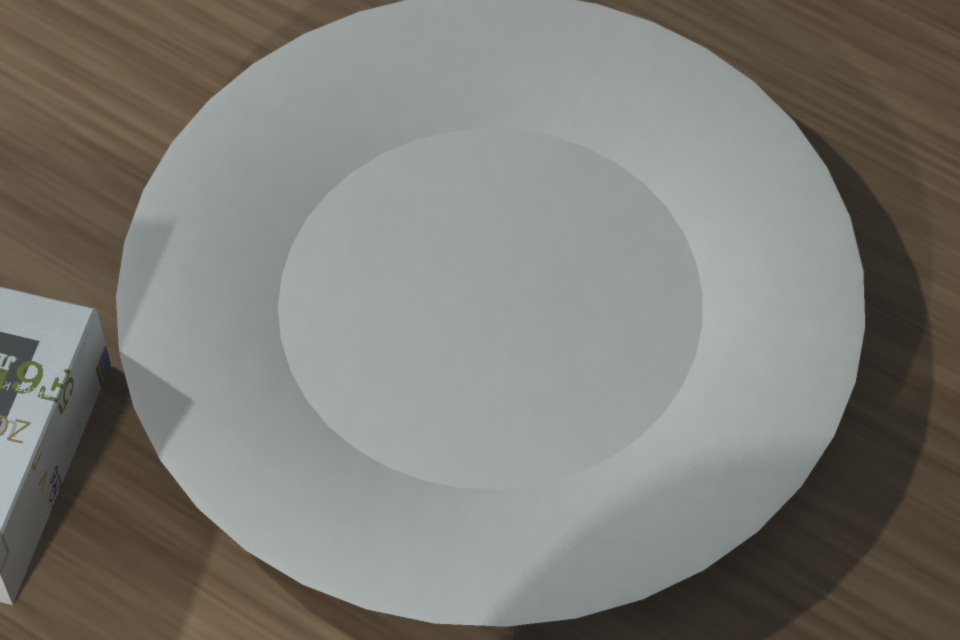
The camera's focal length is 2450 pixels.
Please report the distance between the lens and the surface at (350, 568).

72.9 cm

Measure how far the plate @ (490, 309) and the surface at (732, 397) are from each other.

8.4 cm

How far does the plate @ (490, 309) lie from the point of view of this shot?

78.7 cm

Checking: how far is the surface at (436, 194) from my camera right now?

81.1 cm

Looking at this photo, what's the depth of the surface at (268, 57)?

82.8 cm

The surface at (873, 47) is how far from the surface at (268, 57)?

20.8 cm

